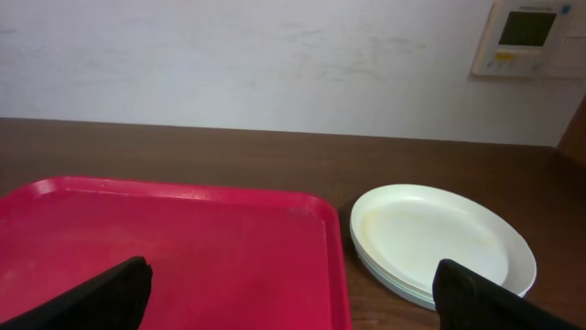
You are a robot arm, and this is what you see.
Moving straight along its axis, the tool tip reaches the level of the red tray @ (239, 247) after 19cm.
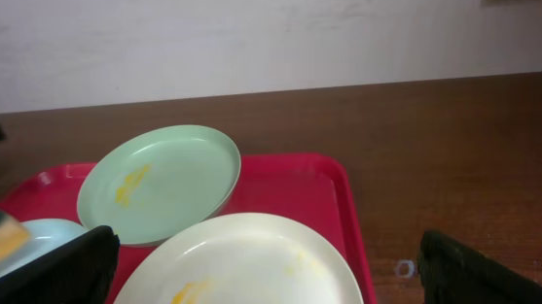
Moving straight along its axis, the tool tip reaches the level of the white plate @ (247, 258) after 14cm.
